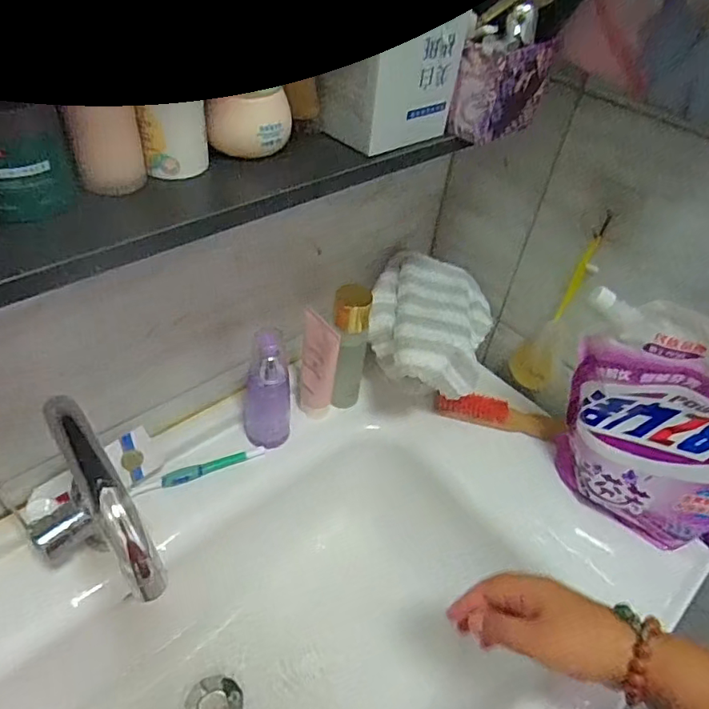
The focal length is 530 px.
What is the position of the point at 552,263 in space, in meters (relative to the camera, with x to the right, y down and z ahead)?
(0.237, -0.109, 0.640)

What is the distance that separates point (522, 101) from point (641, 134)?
0.124m

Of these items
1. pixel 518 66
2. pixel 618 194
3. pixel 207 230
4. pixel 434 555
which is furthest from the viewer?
pixel 434 555

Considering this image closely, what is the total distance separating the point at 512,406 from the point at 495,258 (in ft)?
0.637

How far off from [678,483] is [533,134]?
15.78 inches

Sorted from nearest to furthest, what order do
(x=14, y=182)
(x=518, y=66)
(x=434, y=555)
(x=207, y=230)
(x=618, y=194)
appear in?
1. (x=14, y=182)
2. (x=207, y=230)
3. (x=518, y=66)
4. (x=618, y=194)
5. (x=434, y=555)

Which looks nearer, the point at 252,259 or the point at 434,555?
the point at 252,259

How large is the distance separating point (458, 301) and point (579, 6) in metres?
0.312

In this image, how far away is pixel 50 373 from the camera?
46.5cm

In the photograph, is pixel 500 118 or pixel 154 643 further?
pixel 154 643

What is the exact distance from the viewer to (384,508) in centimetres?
67.0

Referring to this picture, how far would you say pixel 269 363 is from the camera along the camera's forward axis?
55.5 centimetres

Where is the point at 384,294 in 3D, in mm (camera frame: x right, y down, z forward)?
(37, -74, 655)

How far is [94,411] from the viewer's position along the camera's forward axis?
1.654ft

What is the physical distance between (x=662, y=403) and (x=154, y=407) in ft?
1.682

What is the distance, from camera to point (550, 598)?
41.3 centimetres

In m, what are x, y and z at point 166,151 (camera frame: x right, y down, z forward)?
(-0.122, -0.132, 0.348)

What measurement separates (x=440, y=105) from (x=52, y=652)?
0.606 metres

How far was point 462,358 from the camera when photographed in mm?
609

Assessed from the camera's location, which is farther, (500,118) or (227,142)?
(500,118)

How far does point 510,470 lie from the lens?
0.661 metres

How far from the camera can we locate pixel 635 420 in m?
0.545

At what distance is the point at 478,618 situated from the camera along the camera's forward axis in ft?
1.413
